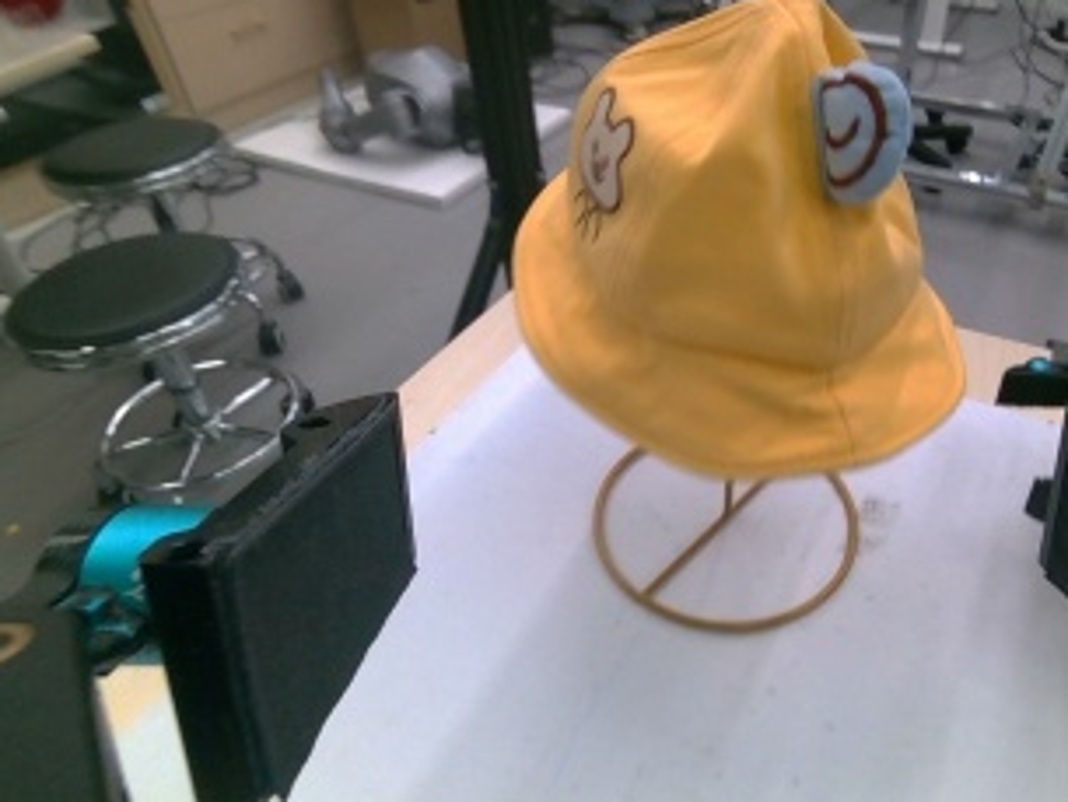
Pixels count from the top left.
When it comes to actual width, the wider of the small blue ear at (859, 96) and the hat at (730, 313) is the hat.
Vertical direction in the photo, the small blue ear at (859, 96) to the hat at (730, 313): down.
